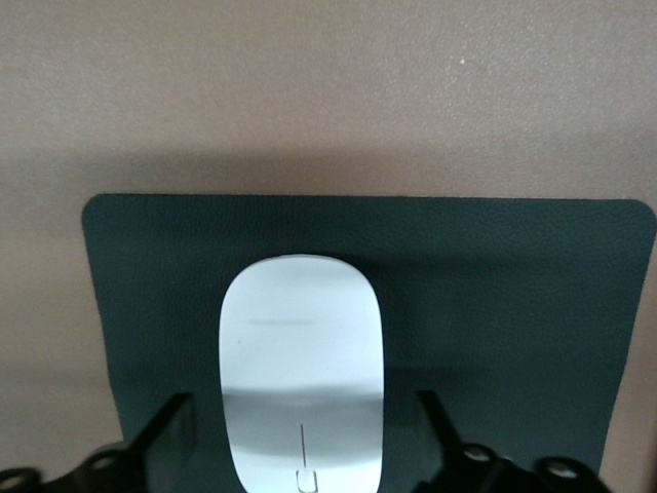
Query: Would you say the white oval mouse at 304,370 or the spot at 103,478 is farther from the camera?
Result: the white oval mouse at 304,370
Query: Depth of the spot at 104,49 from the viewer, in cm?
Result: approximately 12.7 cm
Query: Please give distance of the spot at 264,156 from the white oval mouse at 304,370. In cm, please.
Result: approximately 7.9 cm
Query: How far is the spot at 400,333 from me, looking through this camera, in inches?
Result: approximately 6.0 in
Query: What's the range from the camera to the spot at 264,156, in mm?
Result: approximately 135 mm
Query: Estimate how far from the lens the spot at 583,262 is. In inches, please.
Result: approximately 5.5 in
